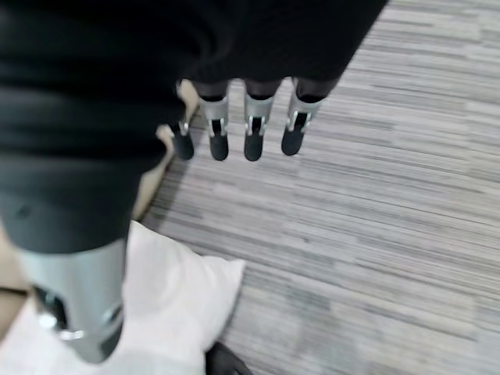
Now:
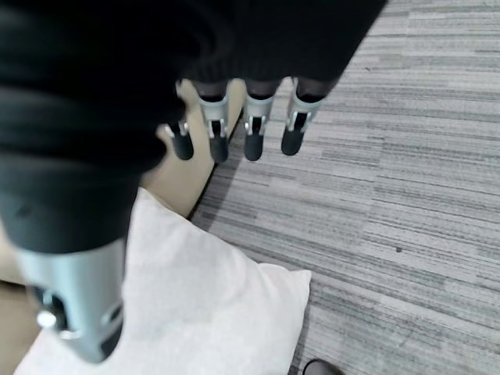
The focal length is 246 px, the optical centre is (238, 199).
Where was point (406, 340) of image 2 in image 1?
[307, 305]
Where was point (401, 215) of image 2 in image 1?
[310, 215]
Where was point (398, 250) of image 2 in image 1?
[305, 241]
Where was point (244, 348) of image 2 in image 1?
[188, 319]
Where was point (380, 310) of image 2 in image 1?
[291, 285]
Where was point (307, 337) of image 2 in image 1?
[239, 310]
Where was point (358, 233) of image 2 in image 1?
[279, 229]
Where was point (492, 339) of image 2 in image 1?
[362, 301]
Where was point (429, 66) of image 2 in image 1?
[339, 95]
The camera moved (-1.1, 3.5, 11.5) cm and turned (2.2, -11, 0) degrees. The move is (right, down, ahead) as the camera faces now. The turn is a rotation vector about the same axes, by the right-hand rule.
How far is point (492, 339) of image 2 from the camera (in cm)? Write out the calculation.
Same point in image 1: (362, 301)
Lens distortion: too large to triangulate
Depth ≈ 37.7 cm
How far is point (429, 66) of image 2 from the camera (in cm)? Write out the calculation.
Same point in image 1: (339, 95)
Lens distortion: small
Corrected for the turn = (339, 95) rotated by (-2.2, 11, 0) degrees = (397, 96)
Parallax in x = 397 − 429 = -32 px
Pixels from centre = 397 − 238 = 159 px
Depth = (focal length × move right − pixels from centre × move ahead) ÷ parallax = (246 × (-1.1) − 159 × 11.5) ÷ (-32) = (-270.6 − 1828.5) ÷ (-32) = -2099.1 ÷ (-32) = 65.6 cm
